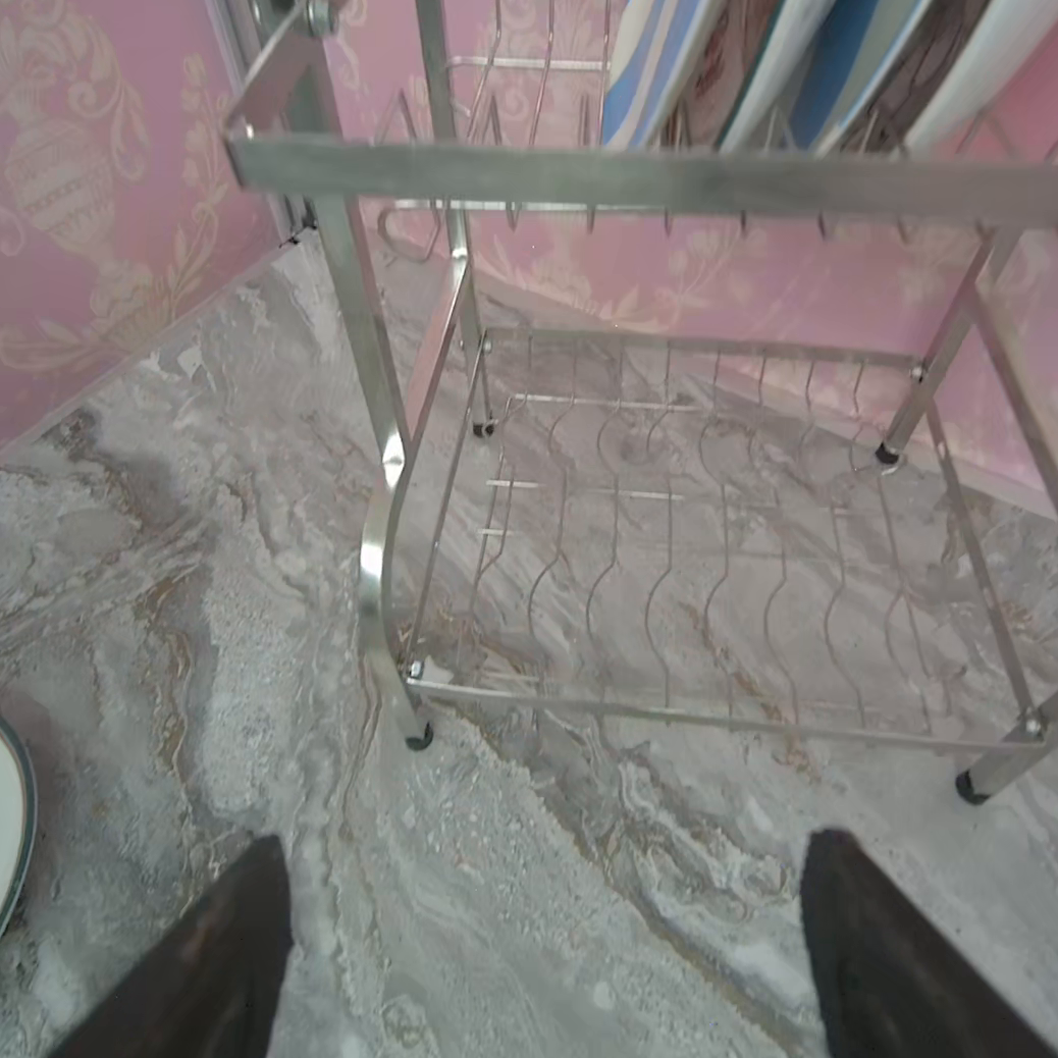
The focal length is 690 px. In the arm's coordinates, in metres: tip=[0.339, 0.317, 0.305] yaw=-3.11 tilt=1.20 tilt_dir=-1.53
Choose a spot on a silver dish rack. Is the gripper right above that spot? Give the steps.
Silver dish rack: pixel (732, 586)
Spot straight below the gripper: (545, 1057)
Gap right in the image ~ 0.127 m
Gap up in the image ~ 0.230 m
Image right, in the arm's axes = (cos(yaw), sin(yaw)) = (cos(-3.11), sin(-3.11)) = (-1.000, -0.032)
Image up, in the arm's axes = (-sin(yaw), cos(yaw)) = (0.032, -1.000)
Move = gap right * image right + gap up * image up = 0.127 * (-1.000, -0.032) + 0.230 * (0.032, -1.000) = (-0.120, -0.234) m
Goal = tip + move = (0.339, 0.317) + (-0.120, -0.234) = (0.219, 0.083) m
Distance to move = sqrt((-0.120)**2 + (-0.234)**2) = 0.263 m
Lined up (within 0.02 m)? 0.263 >= 0.02, so no
